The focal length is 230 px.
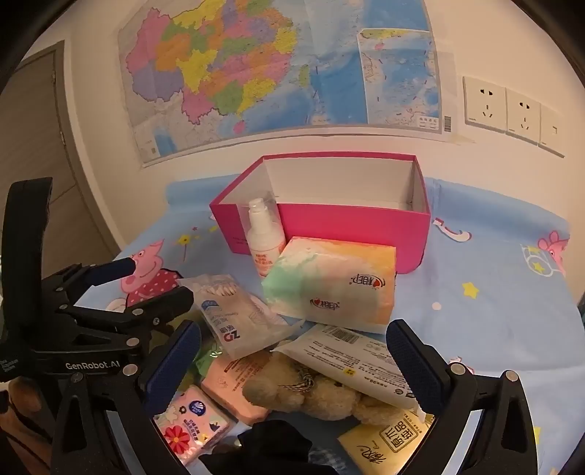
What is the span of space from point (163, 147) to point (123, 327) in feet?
2.217

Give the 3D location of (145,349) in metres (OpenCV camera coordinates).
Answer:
(-0.071, 0.044, 0.084)

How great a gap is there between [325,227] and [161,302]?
0.187 m

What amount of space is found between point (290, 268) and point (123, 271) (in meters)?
0.175

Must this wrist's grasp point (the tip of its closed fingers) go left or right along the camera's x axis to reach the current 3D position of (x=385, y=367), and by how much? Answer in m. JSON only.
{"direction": "right", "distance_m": 0.069}

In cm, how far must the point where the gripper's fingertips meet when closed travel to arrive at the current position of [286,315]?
11.2

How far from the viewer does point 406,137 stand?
31.6cm

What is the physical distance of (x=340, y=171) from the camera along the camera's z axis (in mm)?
374

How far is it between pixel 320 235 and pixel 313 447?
0.221 m

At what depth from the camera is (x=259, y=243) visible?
9.76 inches

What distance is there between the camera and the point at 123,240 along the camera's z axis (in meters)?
1.195

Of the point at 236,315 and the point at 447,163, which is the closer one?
the point at 236,315

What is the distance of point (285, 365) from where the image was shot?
6.61 inches

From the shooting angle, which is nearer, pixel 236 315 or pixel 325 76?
pixel 236 315

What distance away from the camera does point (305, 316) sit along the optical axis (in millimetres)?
225

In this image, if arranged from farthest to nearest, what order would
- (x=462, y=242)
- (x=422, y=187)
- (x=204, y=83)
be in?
(x=204, y=83) → (x=462, y=242) → (x=422, y=187)

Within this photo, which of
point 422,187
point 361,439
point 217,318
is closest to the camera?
point 361,439

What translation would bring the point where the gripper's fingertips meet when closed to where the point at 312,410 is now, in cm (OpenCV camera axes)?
(1.1, 7.0, 0.0)

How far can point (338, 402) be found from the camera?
127 millimetres

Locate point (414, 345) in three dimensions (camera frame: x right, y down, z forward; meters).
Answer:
(0.049, 0.036, 0.078)

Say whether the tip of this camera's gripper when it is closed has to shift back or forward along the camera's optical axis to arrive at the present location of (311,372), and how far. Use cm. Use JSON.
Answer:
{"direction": "forward", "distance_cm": 2.7}

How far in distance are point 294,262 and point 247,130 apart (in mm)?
361

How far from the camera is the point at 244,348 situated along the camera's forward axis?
0.597ft

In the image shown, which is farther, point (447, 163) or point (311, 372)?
point (447, 163)

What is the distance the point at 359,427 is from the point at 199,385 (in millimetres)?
151

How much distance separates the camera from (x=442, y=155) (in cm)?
30.2

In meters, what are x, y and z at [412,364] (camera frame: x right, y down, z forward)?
(0.048, 0.044, 0.075)
